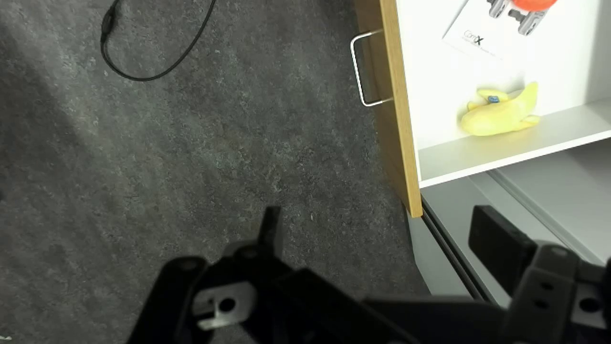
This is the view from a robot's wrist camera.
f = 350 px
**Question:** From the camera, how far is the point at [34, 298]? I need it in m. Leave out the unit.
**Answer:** 1.80

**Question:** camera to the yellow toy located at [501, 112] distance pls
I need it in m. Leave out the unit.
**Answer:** 0.56

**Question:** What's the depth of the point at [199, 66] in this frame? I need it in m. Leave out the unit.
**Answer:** 1.28

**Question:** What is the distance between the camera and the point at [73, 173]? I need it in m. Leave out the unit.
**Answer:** 1.46

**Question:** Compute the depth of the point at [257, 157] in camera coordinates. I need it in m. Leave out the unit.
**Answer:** 1.49

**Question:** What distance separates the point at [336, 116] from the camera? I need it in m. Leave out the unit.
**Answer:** 1.41

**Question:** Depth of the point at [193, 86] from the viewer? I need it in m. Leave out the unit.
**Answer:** 1.32

